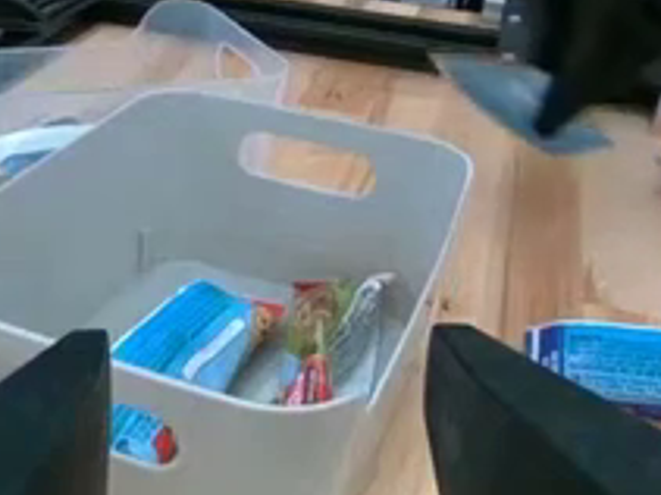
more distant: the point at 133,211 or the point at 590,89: The point at 590,89.
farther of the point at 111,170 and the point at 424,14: The point at 424,14.
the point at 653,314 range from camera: 47.8 cm.
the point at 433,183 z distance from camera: 40.6 cm.
